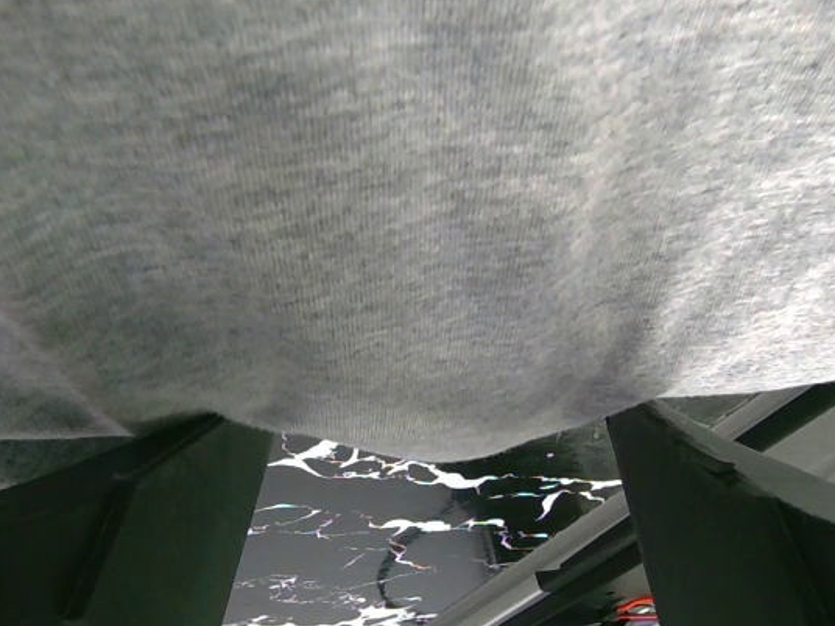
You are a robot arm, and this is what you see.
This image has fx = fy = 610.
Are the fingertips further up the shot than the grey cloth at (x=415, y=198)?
No.
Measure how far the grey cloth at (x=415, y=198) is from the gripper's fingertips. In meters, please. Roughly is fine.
Approx. 0.08 metres.
